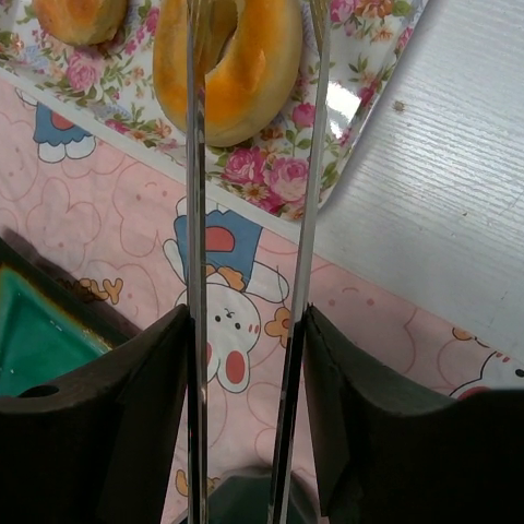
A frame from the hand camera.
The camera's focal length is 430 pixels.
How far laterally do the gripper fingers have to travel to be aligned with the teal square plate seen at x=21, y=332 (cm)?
19.5 centimetres left
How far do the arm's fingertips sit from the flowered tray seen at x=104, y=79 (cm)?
approx. 23.2 centimetres
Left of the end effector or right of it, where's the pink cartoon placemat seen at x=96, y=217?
left
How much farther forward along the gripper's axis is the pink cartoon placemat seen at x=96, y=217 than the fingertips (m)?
approx. 0.144 metres
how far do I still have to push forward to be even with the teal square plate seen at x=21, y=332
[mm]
approx. 96 millimetres
